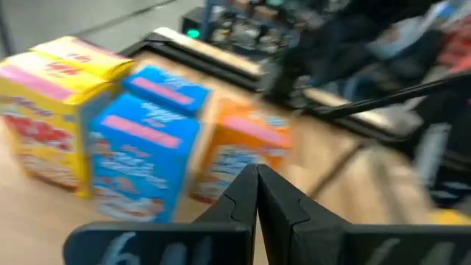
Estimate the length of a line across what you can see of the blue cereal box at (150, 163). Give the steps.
Actual size: about 7.2 cm
Edges: (93, 147), (185, 173)
Size in pixels = sqrt((185 - 93)^2 + (173 - 147)^2) = 96 px
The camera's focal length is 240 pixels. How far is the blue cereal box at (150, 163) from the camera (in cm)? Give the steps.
Depth = focal length * actual size / size in pixels = 240 * 7.2 / 96 = 18.0 cm
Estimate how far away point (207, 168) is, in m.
0.246
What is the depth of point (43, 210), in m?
0.222
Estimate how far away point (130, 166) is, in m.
0.187
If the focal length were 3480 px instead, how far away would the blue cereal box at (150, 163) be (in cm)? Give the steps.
Depth = focal length * actual size / size in pixels = 3480 * 7.2 / 96 = 261.0 cm
